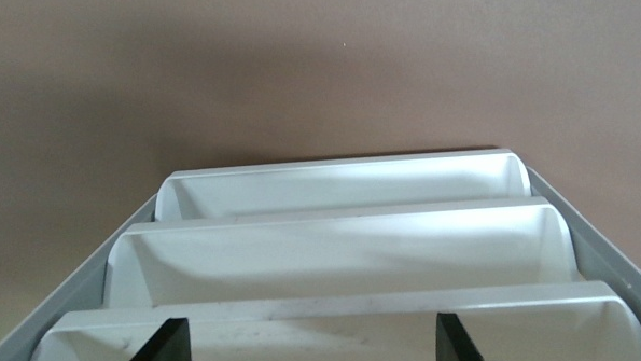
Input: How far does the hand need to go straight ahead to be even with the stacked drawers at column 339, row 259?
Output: Roughly 3.3 inches.
